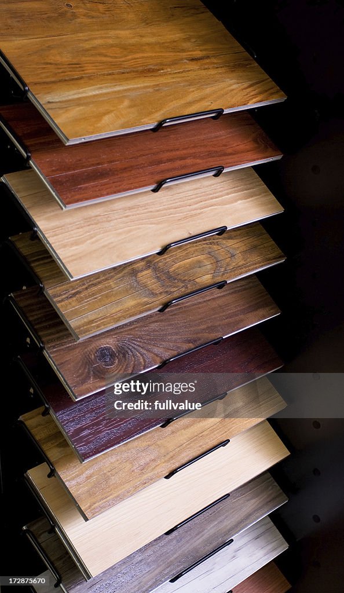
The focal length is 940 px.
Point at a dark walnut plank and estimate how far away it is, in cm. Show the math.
Position in the image: (149, 277)
Edge pixels: (47, 296), (281, 253)
Size in pixels = √((281 − 47)² + (296 − 253)²) = 238 px
True size ≈ 30.0 cm
Distance from the camera = focal length × true size ÷ size in pixels = 940 × 30.0 ÷ 238 = 118.5 cm
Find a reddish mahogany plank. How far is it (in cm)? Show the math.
Position in the image: (119, 431)
Edge pixels: (54, 418), (275, 352)
Size in pixels = √((275 − 54)² + (418 − 352)²) = 231 px
True size ≈ 29.8 cm
Distance from the camera = focal length × true size ÷ size in pixels = 940 × 29.8 ÷ 231 = 121.3 cm
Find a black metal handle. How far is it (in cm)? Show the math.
Position in the image: (190, 176)
Edge pixels: (150, 190), (224, 168)
Size in pixels = √((224 − 150)² + (190 − 168)²) = 77 px
True size ≈ 9.5 cm
Distance from the camera = focal length × true size ÷ size in pixels = 940 × 9.5 ÷ 77 = 116.0 cm
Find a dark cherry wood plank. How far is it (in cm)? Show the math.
Position in the image: (142, 332)
Edge pixels: (44, 354), (277, 309)
Size in pixels = √((277 − 44)² + (354 − 309)²) = 237 px
True size ≈ 30.5 cm
Distance from the camera = focal length × true size ÷ size in pixels = 940 × 30.5 ÷ 237 = 121.0 cm
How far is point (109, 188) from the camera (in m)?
1.078
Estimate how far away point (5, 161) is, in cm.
122.3
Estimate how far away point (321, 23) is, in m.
1.183
